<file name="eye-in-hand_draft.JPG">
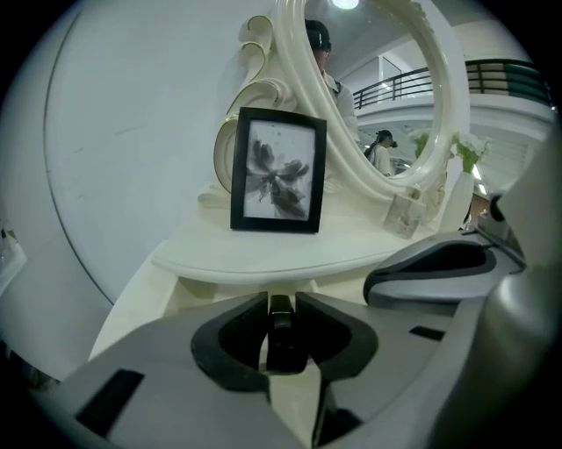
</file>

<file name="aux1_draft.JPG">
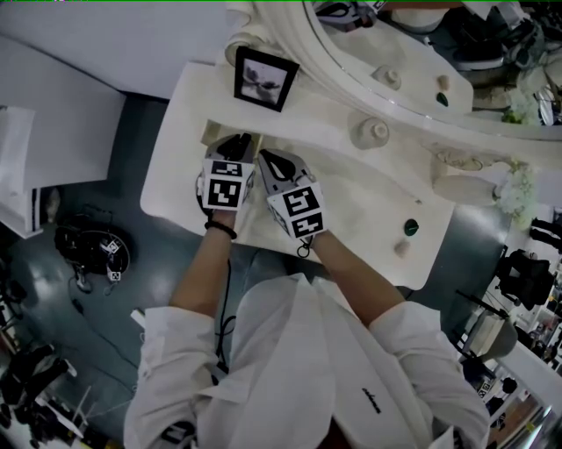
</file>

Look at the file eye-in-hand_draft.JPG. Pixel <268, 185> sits 15.9 cm from the camera.
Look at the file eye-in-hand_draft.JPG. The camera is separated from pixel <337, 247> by 15.9 cm.
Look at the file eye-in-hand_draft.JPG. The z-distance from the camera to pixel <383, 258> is 15.5 cm.
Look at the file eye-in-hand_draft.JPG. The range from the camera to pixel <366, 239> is 18.8 cm.
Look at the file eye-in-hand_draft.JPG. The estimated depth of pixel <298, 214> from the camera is 16.9 cm.
